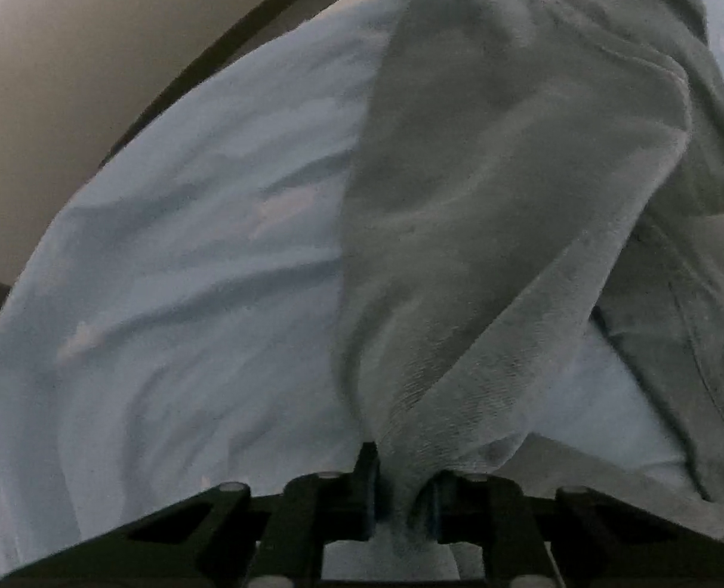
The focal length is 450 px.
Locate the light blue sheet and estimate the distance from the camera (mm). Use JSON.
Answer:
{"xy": [183, 254], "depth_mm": 199}

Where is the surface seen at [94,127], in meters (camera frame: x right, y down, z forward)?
(-0.441, -0.284, 0.595)

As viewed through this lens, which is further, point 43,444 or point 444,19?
point 444,19

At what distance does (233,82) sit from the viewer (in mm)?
216

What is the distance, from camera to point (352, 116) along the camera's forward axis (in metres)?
0.215

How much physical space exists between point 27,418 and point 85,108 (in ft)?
1.862

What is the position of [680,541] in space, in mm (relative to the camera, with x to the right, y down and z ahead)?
(55, 41, 53)

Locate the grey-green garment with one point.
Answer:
(511, 212)

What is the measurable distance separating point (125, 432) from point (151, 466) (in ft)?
0.067

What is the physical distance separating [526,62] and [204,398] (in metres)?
0.235

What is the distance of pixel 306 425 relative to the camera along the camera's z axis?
195 mm

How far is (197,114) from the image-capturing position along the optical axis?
21.1 cm

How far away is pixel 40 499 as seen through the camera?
0.173 meters

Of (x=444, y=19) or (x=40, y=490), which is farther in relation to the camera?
(x=444, y=19)

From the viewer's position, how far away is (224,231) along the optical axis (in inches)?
7.97

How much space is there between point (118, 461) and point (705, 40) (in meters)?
0.521

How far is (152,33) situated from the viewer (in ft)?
1.815

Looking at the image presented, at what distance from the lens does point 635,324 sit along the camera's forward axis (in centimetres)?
21.0
